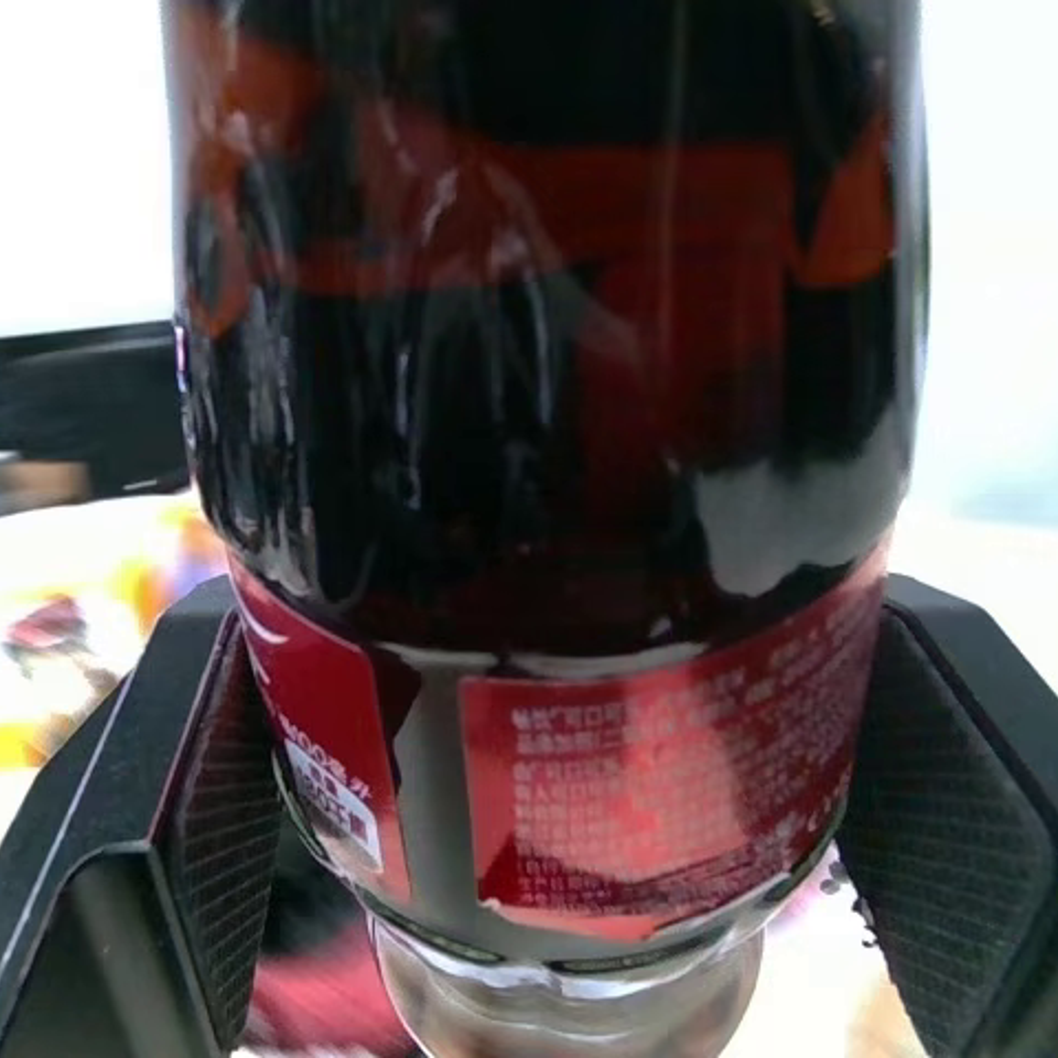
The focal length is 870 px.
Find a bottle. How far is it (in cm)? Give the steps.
Pixel: (541, 695)
Edges: (217, 529), (889, 529)
Apparent span = 889 − 217 = 672 px
True span ≈ 4.3 cm
Depth = focal length × true span / apparent span = 870 × 4.3 / 672 = 5.6 cm
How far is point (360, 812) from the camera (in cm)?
6.1
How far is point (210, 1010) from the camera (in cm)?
6.5
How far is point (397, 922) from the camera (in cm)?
6.7
